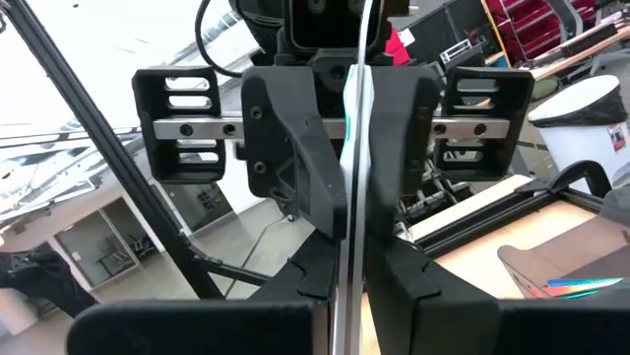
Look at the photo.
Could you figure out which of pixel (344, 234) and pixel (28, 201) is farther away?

The more distant is pixel (28, 201).

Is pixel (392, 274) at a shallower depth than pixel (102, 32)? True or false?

true

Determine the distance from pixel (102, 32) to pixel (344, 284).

Around 4.24m, point to point.

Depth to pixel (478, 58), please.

Pixel (478, 58) sits about 2.05m away.

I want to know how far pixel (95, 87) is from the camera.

It's 3.67m away.

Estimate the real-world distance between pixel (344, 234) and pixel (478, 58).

Roughly 2.36m.

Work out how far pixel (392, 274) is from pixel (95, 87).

They're about 4.57m apart.

